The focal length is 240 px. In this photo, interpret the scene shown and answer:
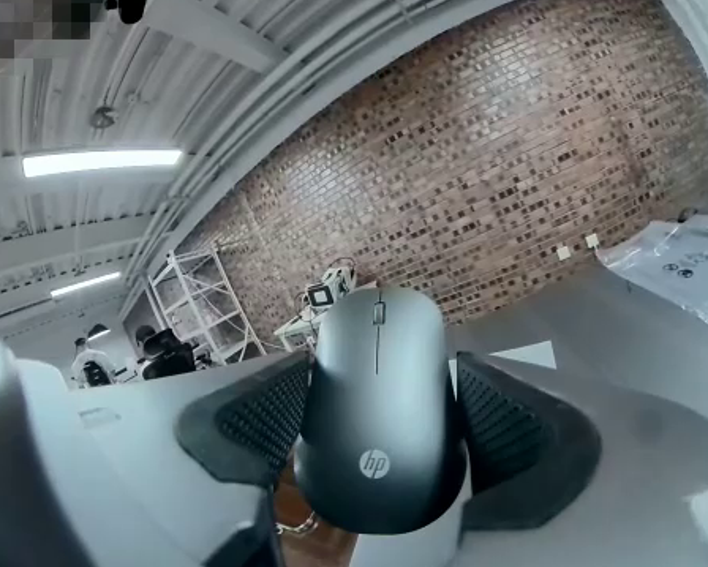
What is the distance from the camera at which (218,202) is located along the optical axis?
2.764 m

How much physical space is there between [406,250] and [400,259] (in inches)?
4.04

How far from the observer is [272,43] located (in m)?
1.354

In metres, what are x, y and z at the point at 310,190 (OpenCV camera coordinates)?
(-0.426, -0.864, 2.122)

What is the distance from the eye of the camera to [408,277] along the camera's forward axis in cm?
200.3

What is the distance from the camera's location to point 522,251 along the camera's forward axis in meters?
1.530

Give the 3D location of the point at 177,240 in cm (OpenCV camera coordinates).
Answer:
(-284.8, -57.3, 340.9)

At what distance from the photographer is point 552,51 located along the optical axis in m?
0.857

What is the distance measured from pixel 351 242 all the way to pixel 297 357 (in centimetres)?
205.7

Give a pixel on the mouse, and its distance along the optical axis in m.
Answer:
(375, 392), 0.085 m

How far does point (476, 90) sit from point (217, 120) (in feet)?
8.366

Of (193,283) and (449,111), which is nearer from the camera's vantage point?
(449,111)

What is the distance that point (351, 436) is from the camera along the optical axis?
7.8 centimetres

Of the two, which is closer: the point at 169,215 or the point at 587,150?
the point at 587,150

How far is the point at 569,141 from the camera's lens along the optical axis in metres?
1.088

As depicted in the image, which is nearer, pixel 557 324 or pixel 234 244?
pixel 557 324

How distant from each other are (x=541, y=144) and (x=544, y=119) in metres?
0.200

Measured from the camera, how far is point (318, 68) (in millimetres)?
1412
